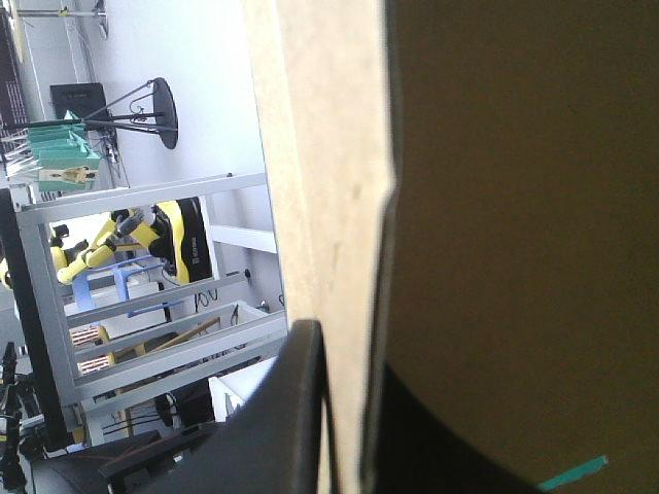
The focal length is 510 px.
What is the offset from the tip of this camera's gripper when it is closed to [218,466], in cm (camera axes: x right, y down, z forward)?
(-1.5, -0.1, -5.7)

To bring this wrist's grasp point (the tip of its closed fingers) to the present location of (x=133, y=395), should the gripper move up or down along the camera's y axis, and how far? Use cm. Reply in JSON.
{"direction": "down", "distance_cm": 53.3}

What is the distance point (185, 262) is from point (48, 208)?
157.9cm

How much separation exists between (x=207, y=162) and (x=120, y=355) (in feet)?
3.765

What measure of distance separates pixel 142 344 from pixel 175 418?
39.16 inches

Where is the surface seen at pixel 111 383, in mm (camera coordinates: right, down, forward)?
(-643, 489, 1547)

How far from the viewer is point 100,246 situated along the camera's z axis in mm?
3053

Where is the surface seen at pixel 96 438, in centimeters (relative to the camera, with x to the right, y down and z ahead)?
(-70.4, 67.1, 158.4)

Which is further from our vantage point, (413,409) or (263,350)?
(263,350)

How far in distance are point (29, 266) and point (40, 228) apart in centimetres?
11.3

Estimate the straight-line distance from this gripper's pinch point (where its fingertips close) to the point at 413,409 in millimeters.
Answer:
43

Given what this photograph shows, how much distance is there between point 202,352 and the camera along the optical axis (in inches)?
66.48

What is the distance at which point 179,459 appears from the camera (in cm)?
134.2

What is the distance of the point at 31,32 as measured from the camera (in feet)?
15.234

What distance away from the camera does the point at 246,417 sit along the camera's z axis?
0.077 metres

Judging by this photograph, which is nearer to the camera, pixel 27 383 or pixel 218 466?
pixel 218 466

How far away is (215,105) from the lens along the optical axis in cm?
259.9

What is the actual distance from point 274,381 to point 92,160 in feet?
11.483

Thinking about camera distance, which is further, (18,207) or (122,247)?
(122,247)

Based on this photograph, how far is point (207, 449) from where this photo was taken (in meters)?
0.068

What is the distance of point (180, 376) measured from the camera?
1.732 metres

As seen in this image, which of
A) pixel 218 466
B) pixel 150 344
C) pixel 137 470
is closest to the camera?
pixel 218 466

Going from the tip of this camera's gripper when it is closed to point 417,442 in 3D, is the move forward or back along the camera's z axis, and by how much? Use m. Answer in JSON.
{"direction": "back", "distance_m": 0.051}

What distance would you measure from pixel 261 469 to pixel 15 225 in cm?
158.0

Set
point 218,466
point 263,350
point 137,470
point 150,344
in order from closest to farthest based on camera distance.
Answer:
point 218,466 → point 137,470 → point 263,350 → point 150,344

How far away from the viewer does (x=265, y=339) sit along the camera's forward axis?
1.800m

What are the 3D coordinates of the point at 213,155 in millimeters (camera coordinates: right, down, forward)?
(-602, -355, 2749)
